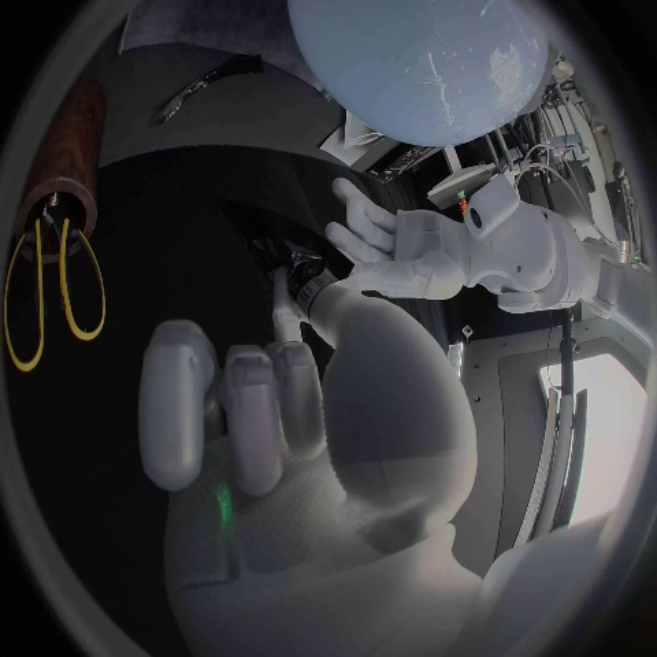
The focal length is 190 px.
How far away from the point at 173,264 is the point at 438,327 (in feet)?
8.457

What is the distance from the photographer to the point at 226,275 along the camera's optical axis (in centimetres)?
48.6

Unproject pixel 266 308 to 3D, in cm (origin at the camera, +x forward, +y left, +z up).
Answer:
(57.3, 18.7, 5.0)

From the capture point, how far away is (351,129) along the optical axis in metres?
0.278

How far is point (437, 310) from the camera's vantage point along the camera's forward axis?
7.064 ft

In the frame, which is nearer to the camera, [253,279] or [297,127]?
[297,127]

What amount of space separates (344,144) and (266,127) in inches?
7.26

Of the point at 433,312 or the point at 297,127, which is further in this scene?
the point at 433,312

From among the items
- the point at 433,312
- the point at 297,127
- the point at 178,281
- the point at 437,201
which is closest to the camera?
the point at 297,127

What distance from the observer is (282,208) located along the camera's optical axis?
64.7 cm

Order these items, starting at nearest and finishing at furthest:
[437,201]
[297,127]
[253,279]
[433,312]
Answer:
[297,127] < [253,279] < [437,201] < [433,312]

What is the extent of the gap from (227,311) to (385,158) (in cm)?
57.5

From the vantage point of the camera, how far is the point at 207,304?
439 mm

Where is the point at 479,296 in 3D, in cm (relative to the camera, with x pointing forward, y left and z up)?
(200.8, -216.5, 35.5)

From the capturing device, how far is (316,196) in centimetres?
79.0

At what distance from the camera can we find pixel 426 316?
175.2cm

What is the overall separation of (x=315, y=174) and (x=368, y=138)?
574mm

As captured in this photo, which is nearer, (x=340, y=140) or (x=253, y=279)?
(x=340, y=140)

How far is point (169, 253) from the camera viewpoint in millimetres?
363

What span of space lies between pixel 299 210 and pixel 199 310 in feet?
1.675

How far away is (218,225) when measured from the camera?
1.533 ft

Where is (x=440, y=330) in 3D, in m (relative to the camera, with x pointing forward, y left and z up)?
(2.193, -1.560, -0.027)

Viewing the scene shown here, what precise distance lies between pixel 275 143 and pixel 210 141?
11.5 cm
